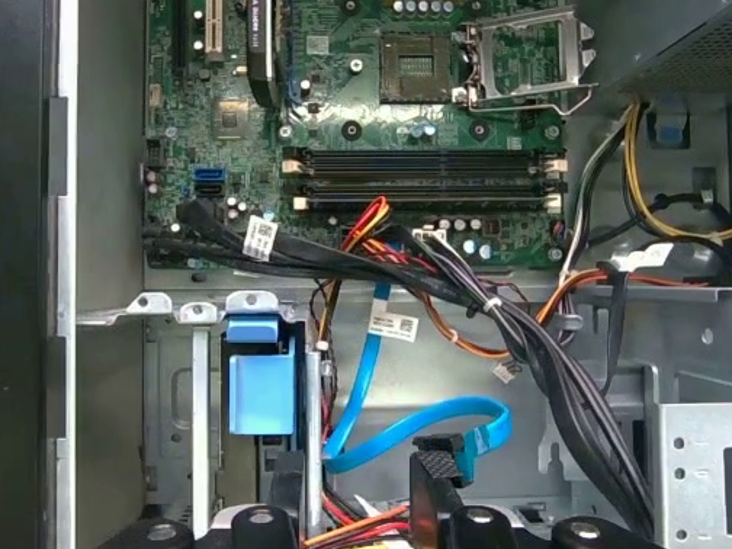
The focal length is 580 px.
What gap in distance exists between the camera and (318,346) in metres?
0.277

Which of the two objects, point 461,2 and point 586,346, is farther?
point 461,2

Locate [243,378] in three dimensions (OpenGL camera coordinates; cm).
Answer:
(-4.1, -3.5, -19.1)

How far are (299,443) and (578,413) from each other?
0.116m

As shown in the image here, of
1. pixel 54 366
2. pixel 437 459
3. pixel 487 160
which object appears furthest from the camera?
pixel 487 160

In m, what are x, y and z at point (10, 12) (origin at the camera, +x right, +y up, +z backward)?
(-0.110, 0.082, -0.168)

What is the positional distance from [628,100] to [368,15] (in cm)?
15.7

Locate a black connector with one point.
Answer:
[461, 446]

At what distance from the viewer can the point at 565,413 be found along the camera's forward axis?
0.795ft

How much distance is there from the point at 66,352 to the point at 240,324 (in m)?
0.055

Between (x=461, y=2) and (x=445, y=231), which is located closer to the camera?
(x=445, y=231)

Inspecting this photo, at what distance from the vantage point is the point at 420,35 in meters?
0.339

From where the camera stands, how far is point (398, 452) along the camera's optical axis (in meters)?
0.354

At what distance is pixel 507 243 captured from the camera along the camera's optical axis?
0.344m

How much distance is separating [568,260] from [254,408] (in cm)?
21.5

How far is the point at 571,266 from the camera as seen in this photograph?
333mm

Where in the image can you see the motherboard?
(414, 63)

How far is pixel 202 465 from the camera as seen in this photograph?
192 mm

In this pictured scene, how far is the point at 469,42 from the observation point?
337 millimetres
